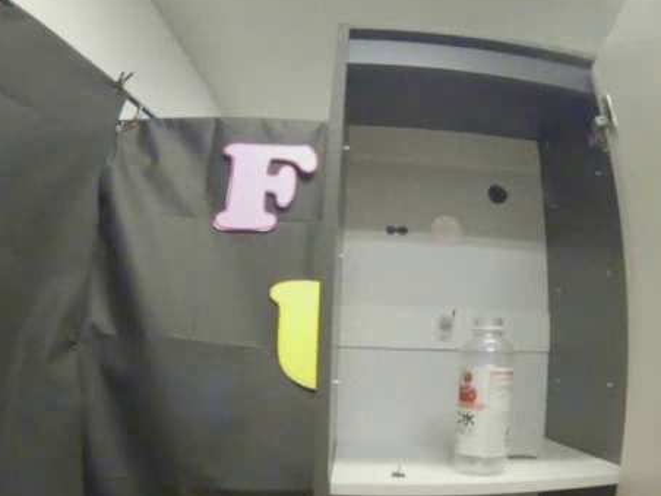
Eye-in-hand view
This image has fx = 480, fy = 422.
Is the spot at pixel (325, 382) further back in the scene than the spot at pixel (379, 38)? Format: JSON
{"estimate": false}
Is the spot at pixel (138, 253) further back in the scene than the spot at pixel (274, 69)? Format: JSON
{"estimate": false}
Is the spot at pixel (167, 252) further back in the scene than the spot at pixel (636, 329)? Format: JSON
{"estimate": true}
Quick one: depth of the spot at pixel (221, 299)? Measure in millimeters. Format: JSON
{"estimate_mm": 1182}
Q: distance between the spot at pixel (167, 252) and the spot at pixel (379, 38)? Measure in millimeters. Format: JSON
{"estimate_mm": 871}
